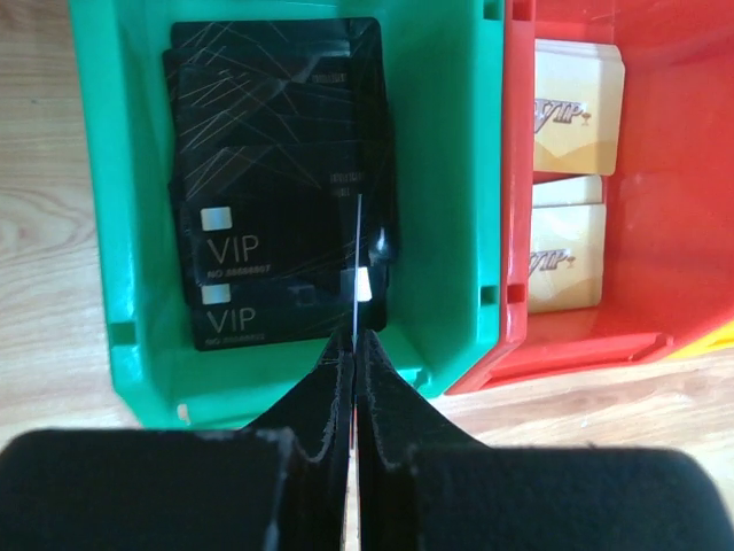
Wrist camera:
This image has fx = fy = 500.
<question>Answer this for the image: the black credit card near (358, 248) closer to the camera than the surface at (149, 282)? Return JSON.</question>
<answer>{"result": false}</answer>
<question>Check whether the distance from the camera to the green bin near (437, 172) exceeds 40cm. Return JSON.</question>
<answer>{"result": false}</answer>
